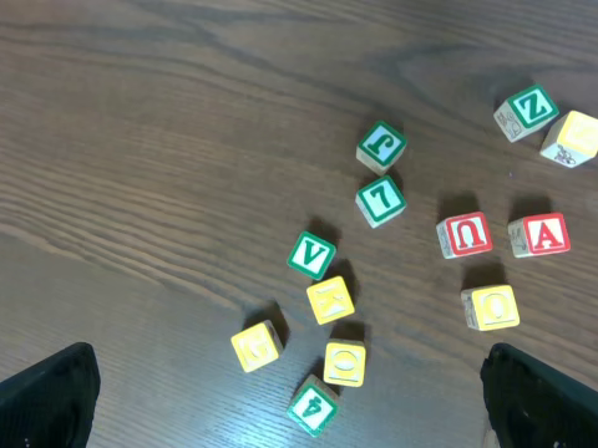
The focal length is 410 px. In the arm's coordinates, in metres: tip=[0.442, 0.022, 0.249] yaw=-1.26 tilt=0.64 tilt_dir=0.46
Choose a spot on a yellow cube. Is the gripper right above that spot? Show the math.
Yellow cube: pixel (329, 296)
Going straight down, the gripper lands at: (315, 320)
Offset right in the picture ≈ 0.010 m
Offset up in the picture ≈ 0.018 m
Picture right, in the arm's axes = (cos(yaw), sin(yaw)) = (cos(-1.26), sin(-1.26)) = (0.306, -0.952)
Picture up, in the arm's axes = (-sin(yaw), cos(yaw)) = (0.952, 0.306)
Move = offset right × picture right + offset up × picture up = 0.010 × (0.306, -0.952) + 0.018 × (0.952, 0.306) = (0.020, -0.004) m
Goal = tip + move = (0.442, 0.022) + (0.020, -0.004) = (0.462, 0.018) m
Length of the move = √(0.020² + (-0.004)²) = 0.02040 m
Lined up (within 0.02 m)? 0.02040 ≥ 0.02, so no
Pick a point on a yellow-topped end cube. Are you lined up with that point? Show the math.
Yellow-topped end cube: pixel (346, 352)
Going straight down, the gripper lands at: (315, 320)
Offset right in the picture ≈ 0.024 m
Offset up in the picture ≈ -0.024 m
Picture right, in the arm's axes = (cos(yaw), sin(yaw)) = (cos(-1.26), sin(-1.26)) = (0.306, -0.952)
Picture up, in the arm's axes = (-sin(yaw), cos(yaw)) = (0.952, 0.306)
Move = offset right × picture right + offset up × picture up = 0.024 × (0.306, -0.952) + (-0.024) × (0.952, 0.306) = (-0.016, -0.030) m
Goal = tip + move = (0.442, 0.022) + (-0.016, -0.030) = (0.426, -0.008) m
Length of the move = √((-0.016)² + (-0.030)²) = 0.034 m
Lined up (within 0.02 m)? 0.034 ≥ 0.02, so no
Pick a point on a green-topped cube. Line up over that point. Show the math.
Green-topped cube: pixel (313, 410)
Going straight down, the gripper lands at: (315, 320)
Offset right in the picture ≈ -0.003 m
Offset up in the picture ≈ -0.067 m
Picture right, in the arm's axes = (cos(yaw), sin(yaw)) = (cos(-1.26), sin(-1.26)) = (0.306, -0.952)
Picture up, in the arm's axes = (-sin(yaw), cos(yaw)) = (0.952, 0.306)
Move = offset right × picture right + offset up × picture up = -0.003 × (0.306, -0.952) + (-0.067) × (0.952, 0.306) = (-0.065, -0.018) m
Goal = tip + move = (0.442, 0.022) + (-0.065, -0.018) = (0.377, 0.004) m
Length of the move = √((-0.065)² + (-0.018)²) = 0.067 m
Lined up already (within 0.02 m)? 0.067 ≥ 0.02, so no
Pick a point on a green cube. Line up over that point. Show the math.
Green cube: pixel (379, 198)
Going straight down, the gripper lands at: (315, 320)
Offset right in the picture ≈ 0.051 m
Offset up in the picture ≈ 0.095 m
Picture right, in the arm's axes = (cos(yaw), sin(yaw)) = (cos(-1.26), sin(-1.26)) = (0.306, -0.952)
Picture up, in the arm's axes = (-sin(yaw), cos(yaw)) = (0.952, 0.306)
Move = offset right × picture right + offset up × picture up = 0.051 × (0.306, -0.952) + 0.095 × (0.952, 0.306) = (0.106, -0.019) m
Goal = tip + move = (0.442, 0.022) + (0.106, -0.019) = (0.548, 0.003) m
Length of the move = √(0.106² + (-0.019)²) = 0.108 m
Lined up already (within 0.02 m)? 0.108 ≥ 0.02, so no
